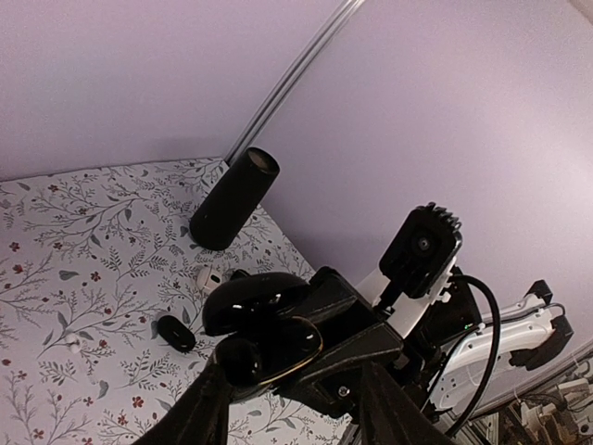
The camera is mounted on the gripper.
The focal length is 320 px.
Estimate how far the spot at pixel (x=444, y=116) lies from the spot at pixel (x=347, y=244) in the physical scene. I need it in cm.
39.2
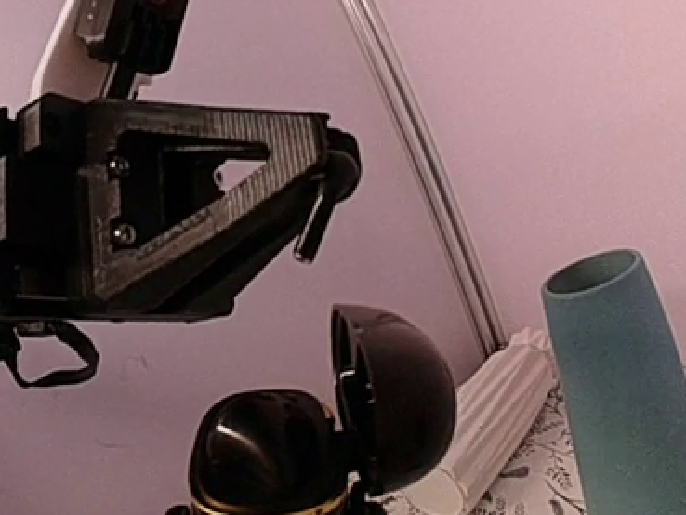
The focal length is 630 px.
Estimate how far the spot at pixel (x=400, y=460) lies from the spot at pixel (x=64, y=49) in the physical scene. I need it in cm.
19.4
